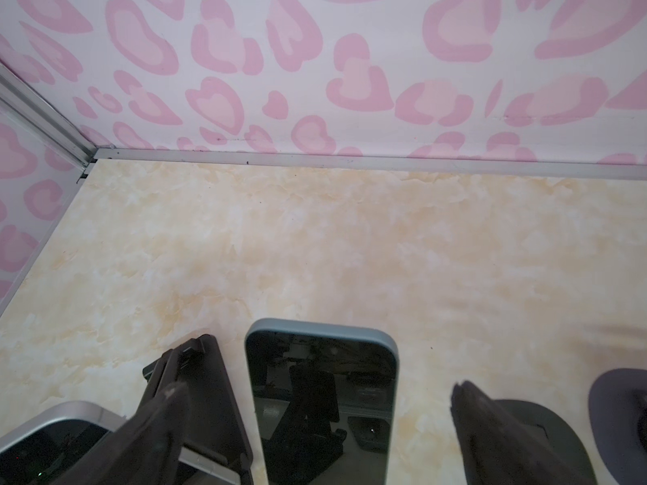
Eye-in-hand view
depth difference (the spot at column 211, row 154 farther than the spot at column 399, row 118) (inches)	3.5
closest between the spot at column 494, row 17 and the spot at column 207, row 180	spot at column 494, row 17
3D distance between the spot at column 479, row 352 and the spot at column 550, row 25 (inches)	9.7
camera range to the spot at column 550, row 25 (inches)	8.3
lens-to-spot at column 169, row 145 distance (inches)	16.5
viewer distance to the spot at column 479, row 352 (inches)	9.0
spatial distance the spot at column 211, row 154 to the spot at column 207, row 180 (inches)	2.1
